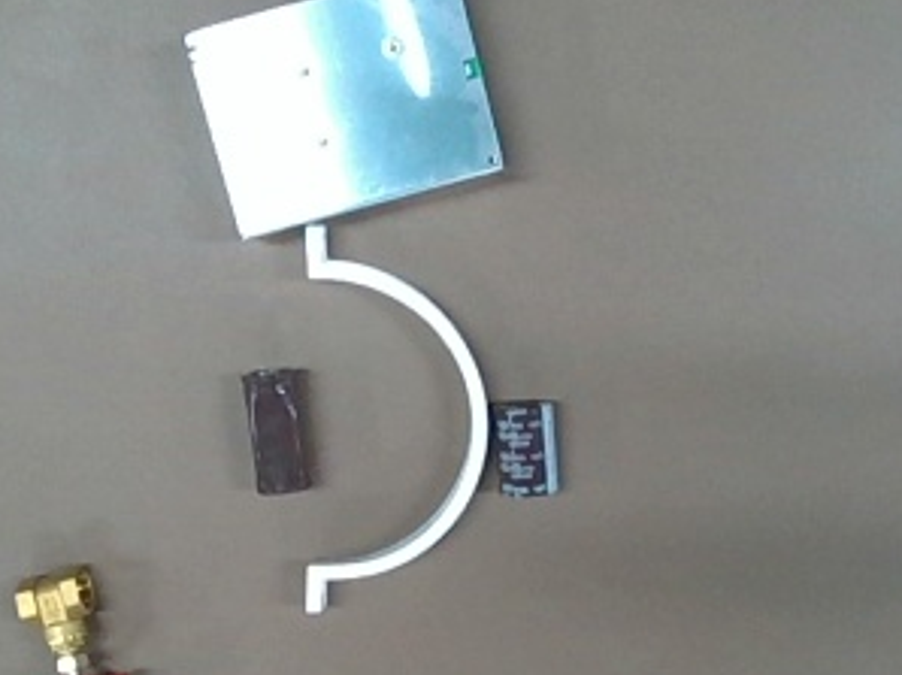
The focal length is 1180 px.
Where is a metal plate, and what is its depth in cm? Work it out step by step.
Location: (340, 98)
Opposite edges: (214, 136), (480, 64)
Size in pixels = √((480 - 214)² + (136 - 64)²) = 276 px
Actual size ≈ 12.9 cm
Depth = focal length · actual size / size in pixels = 1180 · 12.9 / 276 = 55.2 cm
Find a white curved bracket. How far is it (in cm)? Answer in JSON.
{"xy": [322, 264], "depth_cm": 57.9}
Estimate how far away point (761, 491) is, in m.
0.618
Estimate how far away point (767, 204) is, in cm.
59.4
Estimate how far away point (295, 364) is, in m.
0.611
